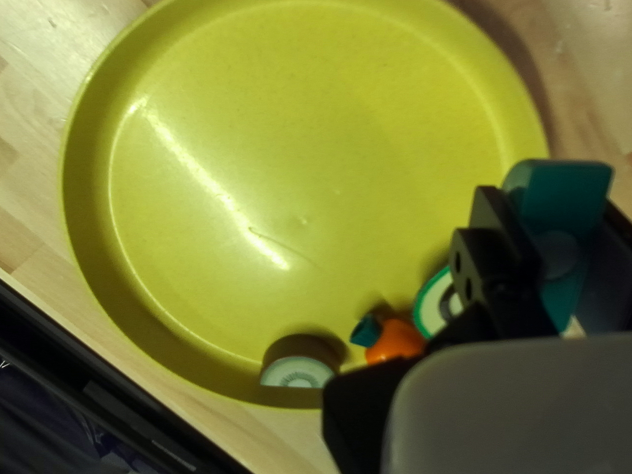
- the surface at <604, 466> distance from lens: 2.4 inches
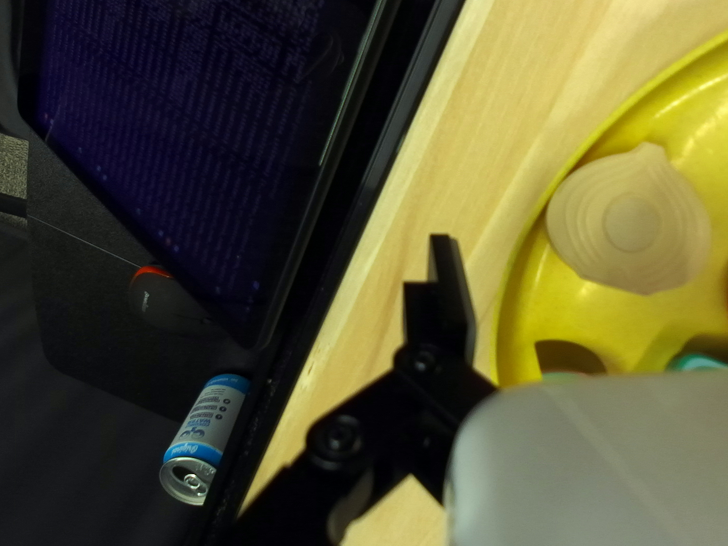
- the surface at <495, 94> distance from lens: 7.5 inches
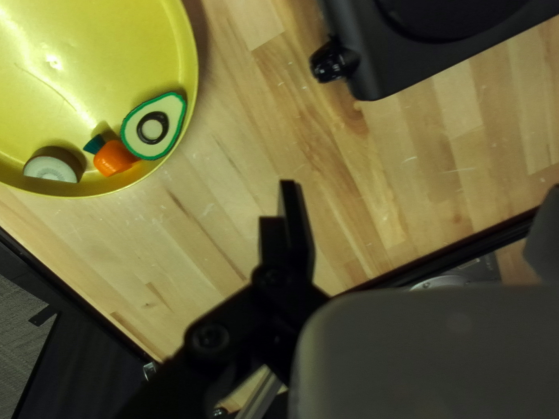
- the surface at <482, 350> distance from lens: 2.7 inches
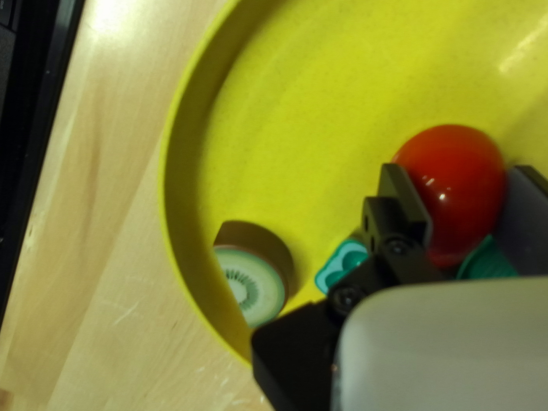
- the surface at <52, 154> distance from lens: 7.4 inches
